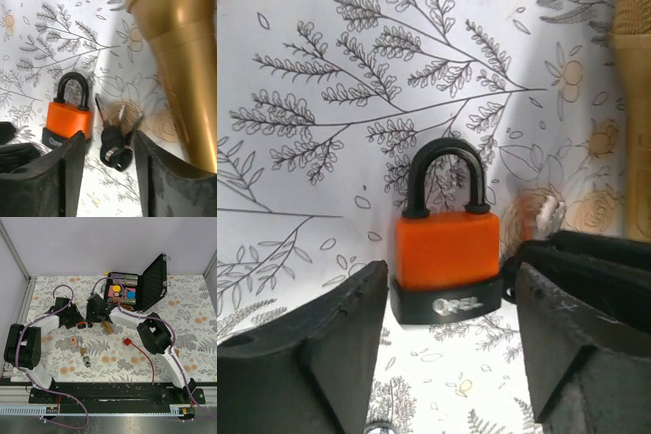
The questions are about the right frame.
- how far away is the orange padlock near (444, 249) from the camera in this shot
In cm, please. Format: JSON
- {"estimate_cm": 14.7}
